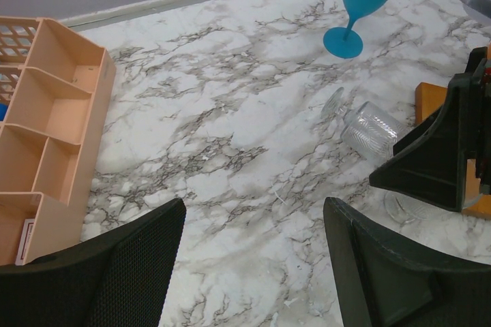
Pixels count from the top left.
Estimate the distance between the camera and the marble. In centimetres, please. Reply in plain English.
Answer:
Its depth is about 44.0cm.
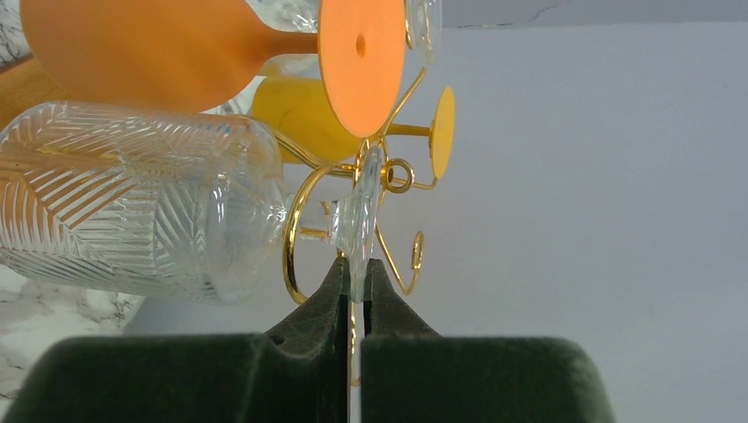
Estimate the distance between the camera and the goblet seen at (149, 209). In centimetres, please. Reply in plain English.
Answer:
Its depth is about 12.1cm.
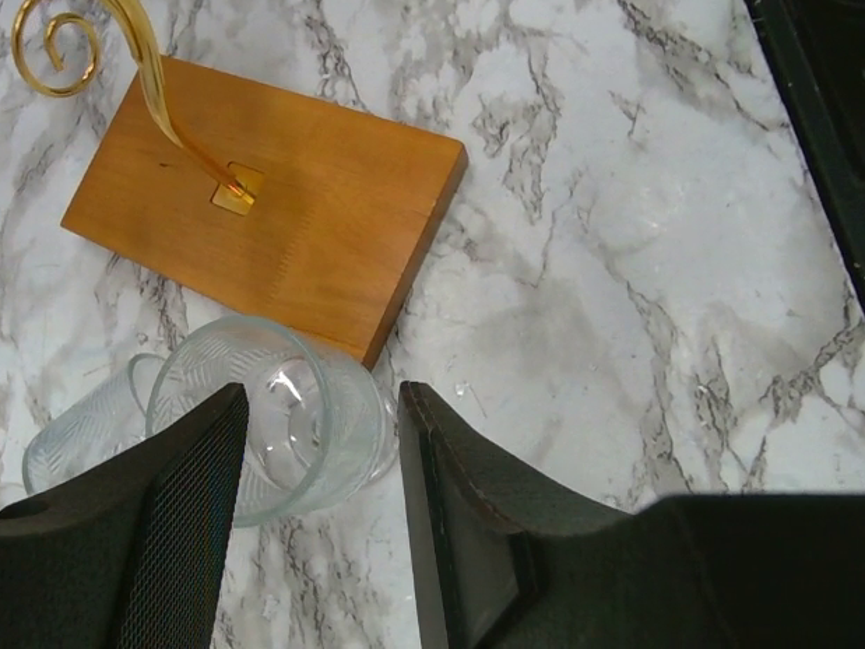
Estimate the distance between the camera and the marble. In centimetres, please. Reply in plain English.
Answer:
Its depth is about 26.8cm.
